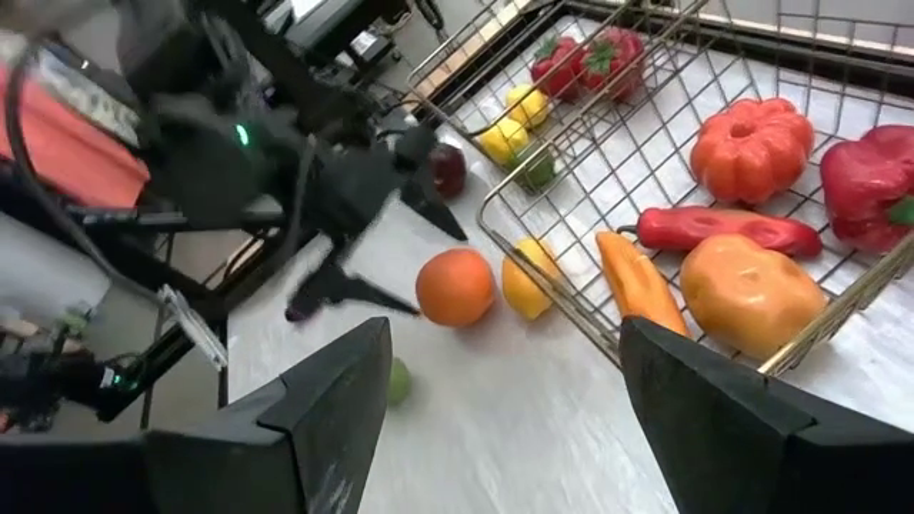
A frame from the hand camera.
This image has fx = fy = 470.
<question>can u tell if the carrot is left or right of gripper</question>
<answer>Looks like right.</answer>
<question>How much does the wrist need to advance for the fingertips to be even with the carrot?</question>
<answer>21.9 cm along the approach axis.</answer>
